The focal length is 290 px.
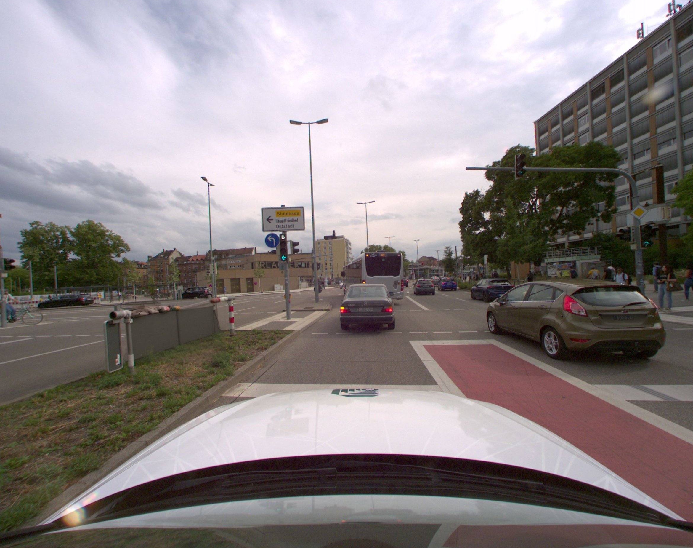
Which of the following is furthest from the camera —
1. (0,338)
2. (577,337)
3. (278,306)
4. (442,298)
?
(442,298)

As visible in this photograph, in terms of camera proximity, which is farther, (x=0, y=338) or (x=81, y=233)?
(x=81, y=233)

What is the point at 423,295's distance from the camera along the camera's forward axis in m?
24.7

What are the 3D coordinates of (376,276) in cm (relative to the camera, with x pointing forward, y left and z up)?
(1671, -176, -15)

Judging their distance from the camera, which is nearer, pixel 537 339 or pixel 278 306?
pixel 537 339

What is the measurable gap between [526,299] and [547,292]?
0.53 metres

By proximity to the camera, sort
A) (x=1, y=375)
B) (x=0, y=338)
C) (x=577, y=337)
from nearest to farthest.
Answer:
(x=577, y=337), (x=1, y=375), (x=0, y=338)

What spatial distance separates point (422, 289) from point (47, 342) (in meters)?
22.7

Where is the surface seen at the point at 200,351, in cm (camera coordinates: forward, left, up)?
(608, 307, -163)

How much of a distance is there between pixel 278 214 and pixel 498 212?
40.1 m

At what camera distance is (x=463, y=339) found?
7.05 meters

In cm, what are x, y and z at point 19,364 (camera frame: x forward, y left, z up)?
(600, 670, -184)

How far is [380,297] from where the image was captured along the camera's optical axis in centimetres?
865

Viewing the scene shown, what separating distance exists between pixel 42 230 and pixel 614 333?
110 m

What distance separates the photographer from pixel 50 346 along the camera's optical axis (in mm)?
7974

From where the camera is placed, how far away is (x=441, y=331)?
824cm

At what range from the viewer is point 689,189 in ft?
38.0

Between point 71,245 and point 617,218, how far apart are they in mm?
127187

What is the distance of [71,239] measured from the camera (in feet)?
253

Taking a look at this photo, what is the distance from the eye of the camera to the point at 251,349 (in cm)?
635

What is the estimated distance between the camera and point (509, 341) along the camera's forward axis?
21.9ft

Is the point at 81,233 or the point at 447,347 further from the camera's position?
the point at 81,233

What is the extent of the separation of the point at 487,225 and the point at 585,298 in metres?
46.1
